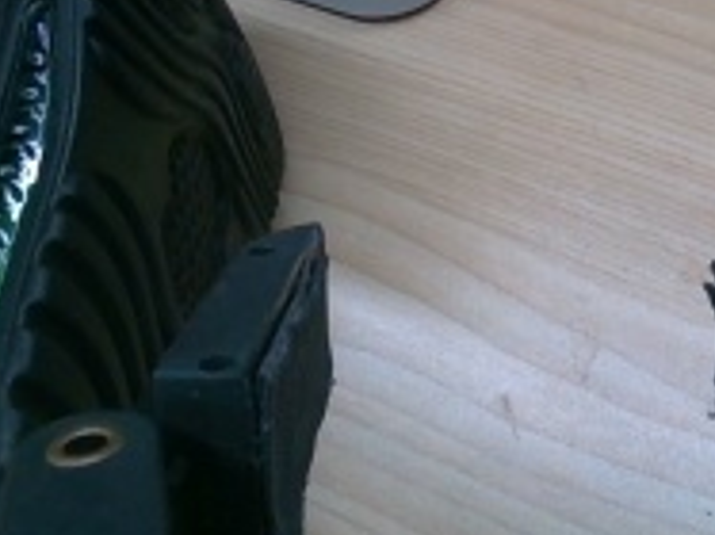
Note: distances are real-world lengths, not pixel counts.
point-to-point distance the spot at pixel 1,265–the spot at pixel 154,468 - 6.2 cm
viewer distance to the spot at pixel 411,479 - 16.7 cm
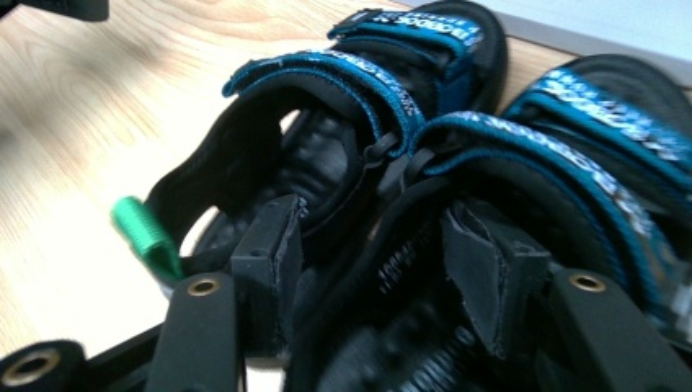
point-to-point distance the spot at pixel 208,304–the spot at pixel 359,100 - 7.8 cm
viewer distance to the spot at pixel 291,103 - 12.8 cm
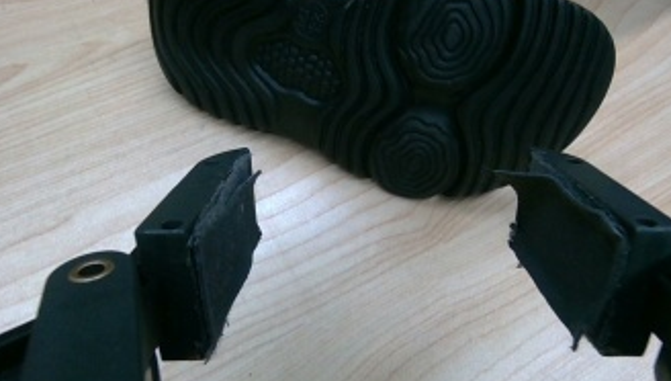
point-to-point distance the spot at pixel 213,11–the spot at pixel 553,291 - 15.7 cm
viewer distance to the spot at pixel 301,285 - 17.6 cm
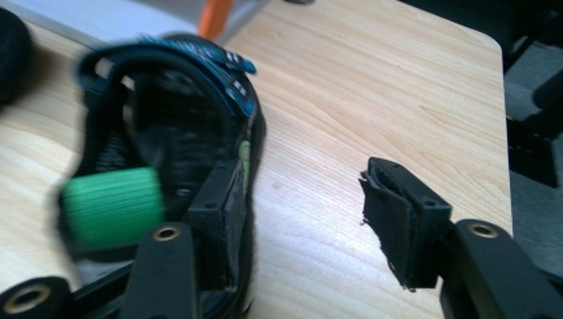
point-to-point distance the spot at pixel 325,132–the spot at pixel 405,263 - 15.5 cm
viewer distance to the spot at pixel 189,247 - 6.1 cm
